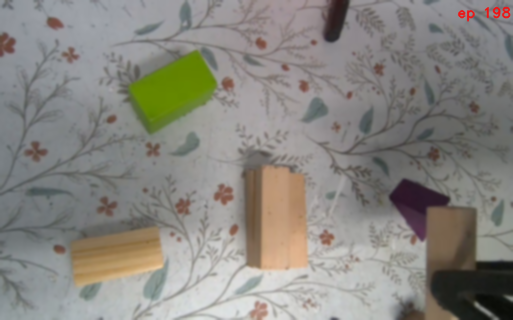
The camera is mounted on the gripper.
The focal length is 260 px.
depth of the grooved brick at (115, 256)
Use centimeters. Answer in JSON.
{"estimate_cm": 16.4}
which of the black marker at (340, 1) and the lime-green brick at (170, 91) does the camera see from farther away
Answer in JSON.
{"estimate": "black marker"}
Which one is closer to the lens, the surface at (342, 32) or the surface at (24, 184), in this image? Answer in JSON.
{"estimate": "surface at (24, 184)"}
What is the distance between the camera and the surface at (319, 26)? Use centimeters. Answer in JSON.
{"estimate_cm": 29.4}
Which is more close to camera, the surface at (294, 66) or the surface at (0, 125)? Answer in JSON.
{"estimate": "surface at (0, 125)"}
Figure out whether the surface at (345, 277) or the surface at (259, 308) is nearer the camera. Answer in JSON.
{"estimate": "surface at (259, 308)"}
